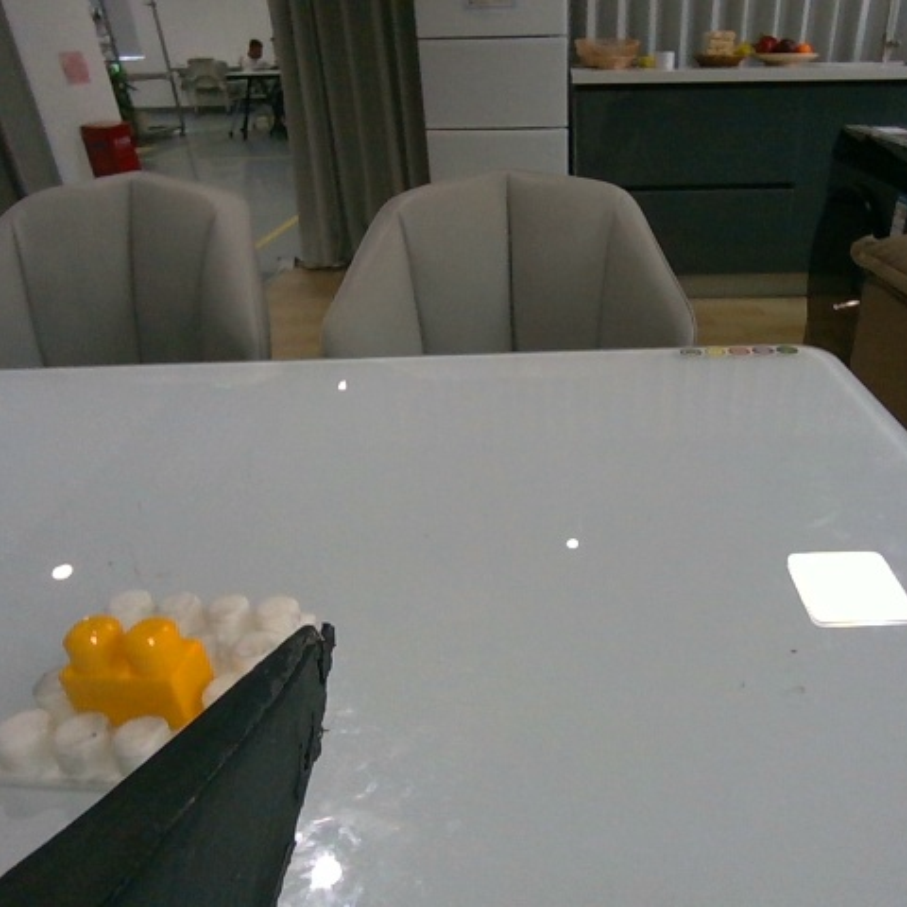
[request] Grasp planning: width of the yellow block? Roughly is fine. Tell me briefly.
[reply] Best guess: 5 cm.
